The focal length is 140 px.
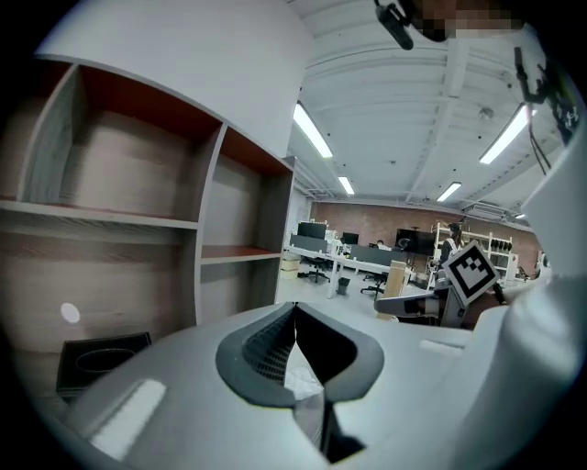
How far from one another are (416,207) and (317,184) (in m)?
3.293

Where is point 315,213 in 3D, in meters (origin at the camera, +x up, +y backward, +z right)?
(0.825, -5.241, 0.940)

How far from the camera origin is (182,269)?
26.5cm

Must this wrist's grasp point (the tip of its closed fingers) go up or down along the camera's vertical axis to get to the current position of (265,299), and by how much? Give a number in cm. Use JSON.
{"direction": "down", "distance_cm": 17.3}

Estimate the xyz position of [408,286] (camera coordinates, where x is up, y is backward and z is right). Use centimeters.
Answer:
(-147.6, -309.4, 334.1)

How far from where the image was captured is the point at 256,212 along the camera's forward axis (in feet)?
1.586

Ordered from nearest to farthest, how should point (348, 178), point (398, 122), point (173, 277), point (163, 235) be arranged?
point (163, 235), point (173, 277), point (398, 122), point (348, 178)

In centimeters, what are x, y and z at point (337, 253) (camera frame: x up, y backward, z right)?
(-32.9, -231.5, 80.3)

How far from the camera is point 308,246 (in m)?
2.576

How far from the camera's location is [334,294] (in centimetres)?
243.8

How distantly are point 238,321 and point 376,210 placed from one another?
5.072 m

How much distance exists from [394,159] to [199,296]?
3.448 meters

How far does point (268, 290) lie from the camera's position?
0.448 m

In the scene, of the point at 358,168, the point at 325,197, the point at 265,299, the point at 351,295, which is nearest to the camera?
the point at 265,299

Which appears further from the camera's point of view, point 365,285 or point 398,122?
point 365,285

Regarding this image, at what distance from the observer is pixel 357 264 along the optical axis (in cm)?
200.7

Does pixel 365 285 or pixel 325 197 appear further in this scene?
pixel 325 197

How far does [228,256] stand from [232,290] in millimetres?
223

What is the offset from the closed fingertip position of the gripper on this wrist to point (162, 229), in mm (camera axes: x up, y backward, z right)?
(66, -135, -294)

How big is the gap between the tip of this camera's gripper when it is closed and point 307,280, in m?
3.091

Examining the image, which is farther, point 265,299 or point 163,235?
point 265,299

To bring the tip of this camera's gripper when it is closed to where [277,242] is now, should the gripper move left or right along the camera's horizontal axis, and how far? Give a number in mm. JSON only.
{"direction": "left", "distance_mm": 50}

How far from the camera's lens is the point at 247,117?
37.4cm

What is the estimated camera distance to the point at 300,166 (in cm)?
327.9

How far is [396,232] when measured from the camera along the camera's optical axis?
12.432 feet

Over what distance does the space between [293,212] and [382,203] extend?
3.057 meters

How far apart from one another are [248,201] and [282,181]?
135mm
